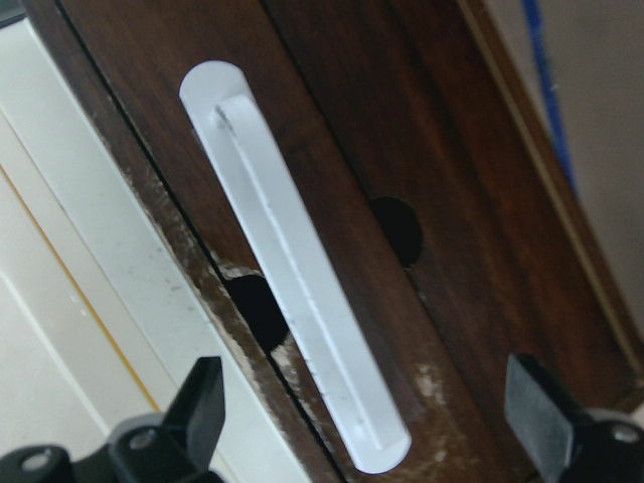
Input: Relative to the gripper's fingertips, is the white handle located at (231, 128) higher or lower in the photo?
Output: Higher.
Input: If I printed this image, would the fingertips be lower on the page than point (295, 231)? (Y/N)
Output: Y.
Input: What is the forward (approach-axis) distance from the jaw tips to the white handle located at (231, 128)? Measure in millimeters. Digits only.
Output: 41
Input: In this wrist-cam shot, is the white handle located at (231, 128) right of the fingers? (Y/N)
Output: N.
